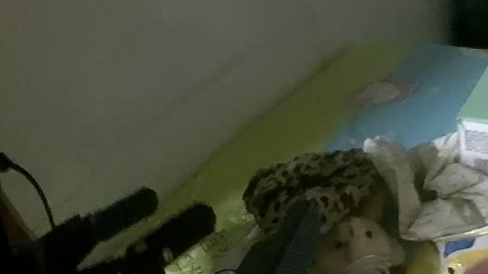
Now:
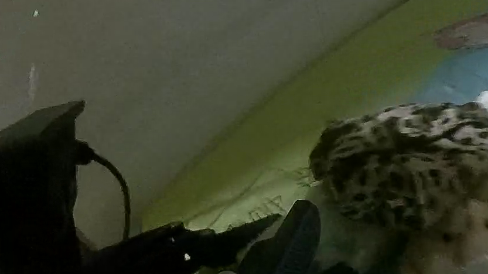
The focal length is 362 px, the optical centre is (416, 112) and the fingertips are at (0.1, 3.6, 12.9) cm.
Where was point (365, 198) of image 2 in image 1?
[278, 221]
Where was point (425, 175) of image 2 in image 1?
[317, 201]
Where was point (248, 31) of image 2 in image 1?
[190, 101]
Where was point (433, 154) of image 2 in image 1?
[328, 187]
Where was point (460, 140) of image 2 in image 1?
[347, 176]
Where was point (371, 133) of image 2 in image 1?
[282, 175]
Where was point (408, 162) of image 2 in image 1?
[305, 193]
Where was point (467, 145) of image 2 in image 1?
[351, 179]
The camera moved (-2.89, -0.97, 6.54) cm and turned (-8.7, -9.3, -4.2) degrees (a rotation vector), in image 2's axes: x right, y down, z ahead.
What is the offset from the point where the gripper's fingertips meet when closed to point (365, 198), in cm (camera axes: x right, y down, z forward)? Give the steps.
In image 1: (278, 221)
Lens distortion: too large to triangulate
Estimated depth ≈ 13.9 cm
Right of the camera = (x - centre x) × depth / focal length = (365 - 416) × 13.9 / 362 = -2.0 cm
Down from the camera = (y - centre y) × depth / focal length = (198 - 112) × 13.9 / 362 = 3.3 cm
From the fingertips = (right, down, depth) - fingertips = (-2.0, 3.3, 13.9) - (0.1, 3.6, 12.9) = (-2.1, -0.3, 1.0) cm
Would the fingertips close on that exact spot? maybe
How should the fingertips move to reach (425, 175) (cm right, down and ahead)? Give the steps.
In image 1: (317, 201)
Lens distortion: too large to triangulate
Estimated depth ≈ 13.7 cm
Right of the camera = (x - centre x) × depth / focal length = (425 - 416) × 13.7 / 362 = 0.3 cm
Down from the camera = (y - centre y) × depth / focal length = (175 - 112) × 13.7 / 362 = 2.4 cm
From the fingertips = (right, down, depth) - fingertips = (0.3, 2.4, 13.7) - (0.1, 3.6, 12.9) = (0.2, -1.2, 0.8) cm
Would the fingertips close on that exact spot? maybe
